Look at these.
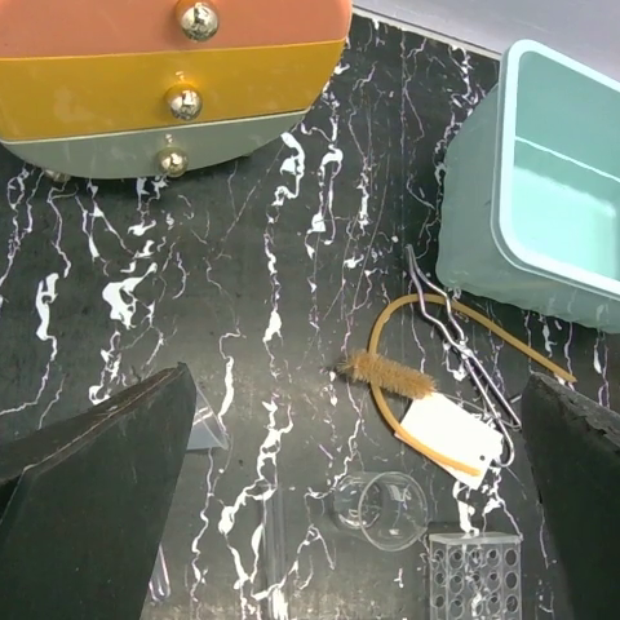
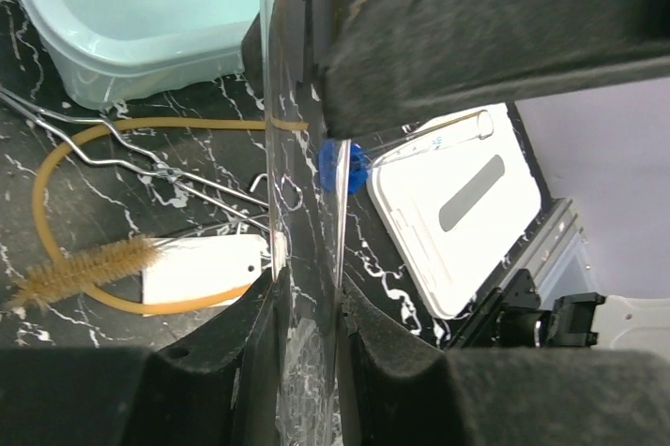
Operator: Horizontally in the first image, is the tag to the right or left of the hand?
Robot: Right
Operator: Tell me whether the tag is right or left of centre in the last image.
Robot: Left
